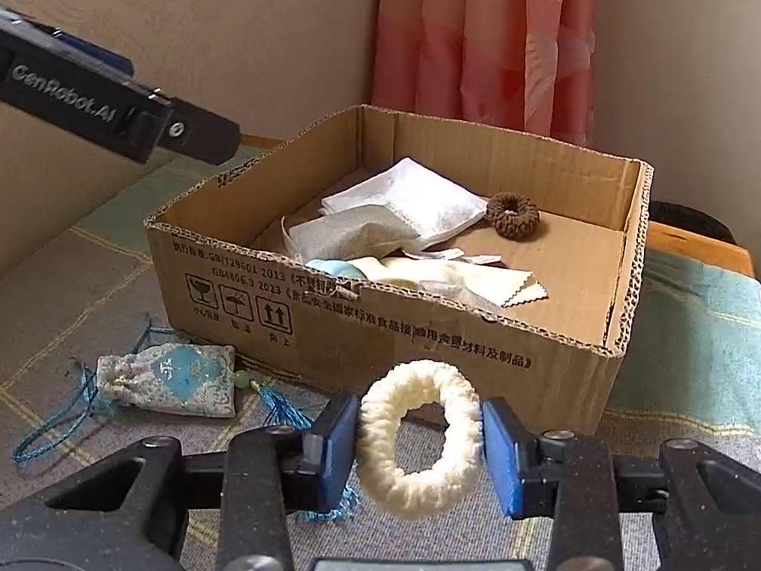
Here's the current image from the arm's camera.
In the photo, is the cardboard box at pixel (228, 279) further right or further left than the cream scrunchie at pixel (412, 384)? Left.
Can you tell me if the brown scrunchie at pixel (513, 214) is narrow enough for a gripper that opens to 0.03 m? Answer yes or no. No.
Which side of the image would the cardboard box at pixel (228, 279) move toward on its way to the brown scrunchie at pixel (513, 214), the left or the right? Right.
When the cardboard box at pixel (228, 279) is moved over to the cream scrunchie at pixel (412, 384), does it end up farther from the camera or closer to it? Closer.
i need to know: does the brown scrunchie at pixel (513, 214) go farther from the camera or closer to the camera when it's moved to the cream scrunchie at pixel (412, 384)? Closer.
